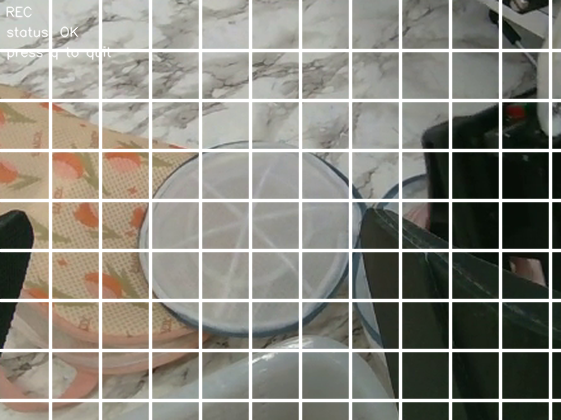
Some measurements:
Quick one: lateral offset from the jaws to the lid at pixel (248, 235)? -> Right 1.1 inches
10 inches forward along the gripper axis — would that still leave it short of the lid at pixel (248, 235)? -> No
